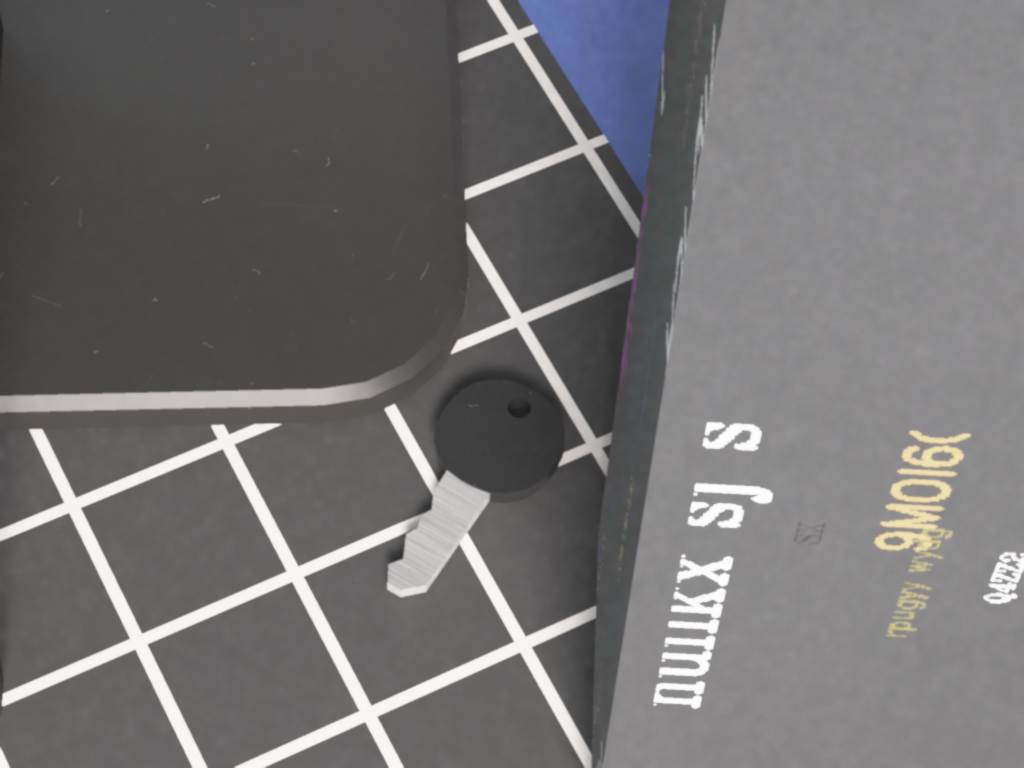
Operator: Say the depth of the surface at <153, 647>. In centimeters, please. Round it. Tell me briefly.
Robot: Estimated at 46 cm.
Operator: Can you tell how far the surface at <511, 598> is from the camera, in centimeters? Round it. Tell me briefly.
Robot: It's roughly 46 cm from the lens.
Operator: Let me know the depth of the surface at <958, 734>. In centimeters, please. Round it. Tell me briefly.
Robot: The surface at <958, 734> sits about 39 cm away.
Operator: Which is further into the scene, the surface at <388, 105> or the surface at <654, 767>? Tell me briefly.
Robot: The surface at <388, 105> is the farther one.
